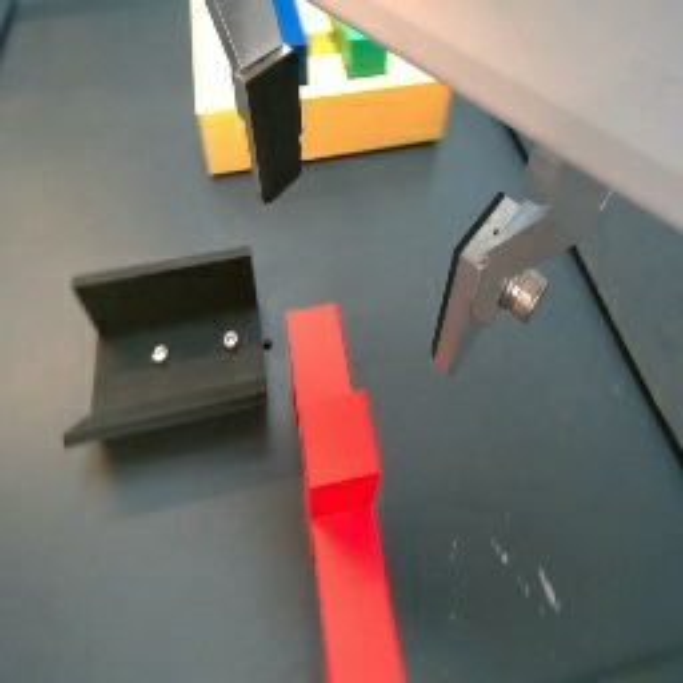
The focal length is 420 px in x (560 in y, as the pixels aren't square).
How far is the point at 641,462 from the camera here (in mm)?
286

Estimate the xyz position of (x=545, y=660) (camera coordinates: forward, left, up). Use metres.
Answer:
(0.234, -0.120, -0.136)

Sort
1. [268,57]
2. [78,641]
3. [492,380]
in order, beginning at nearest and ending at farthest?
[268,57] → [78,641] → [492,380]

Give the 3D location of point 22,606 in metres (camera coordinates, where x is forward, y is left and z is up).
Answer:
(0.237, 0.179, -0.115)

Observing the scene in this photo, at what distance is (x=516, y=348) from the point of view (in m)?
0.322

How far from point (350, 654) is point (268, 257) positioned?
24.4cm

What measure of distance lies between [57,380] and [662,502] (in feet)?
1.392

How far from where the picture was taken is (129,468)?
0.273 metres

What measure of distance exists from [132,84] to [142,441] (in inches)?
12.77

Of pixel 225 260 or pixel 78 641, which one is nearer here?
pixel 78 641

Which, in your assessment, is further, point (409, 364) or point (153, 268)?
point (409, 364)

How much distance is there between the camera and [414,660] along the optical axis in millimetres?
233

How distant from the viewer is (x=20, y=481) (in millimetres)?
267

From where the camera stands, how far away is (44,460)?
0.898ft

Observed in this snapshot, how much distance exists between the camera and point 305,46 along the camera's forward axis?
0.346 meters

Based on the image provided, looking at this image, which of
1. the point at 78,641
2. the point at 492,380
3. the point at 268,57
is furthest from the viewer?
the point at 492,380

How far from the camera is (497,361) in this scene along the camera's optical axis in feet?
1.040

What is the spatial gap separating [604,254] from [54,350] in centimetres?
43.8

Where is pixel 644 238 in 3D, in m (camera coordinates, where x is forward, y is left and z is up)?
(0.320, -0.241, 0.060)

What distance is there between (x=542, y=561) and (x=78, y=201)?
42.8 cm

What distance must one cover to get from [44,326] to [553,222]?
0.353 meters

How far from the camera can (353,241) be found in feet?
1.193

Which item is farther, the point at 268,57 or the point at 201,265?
the point at 201,265
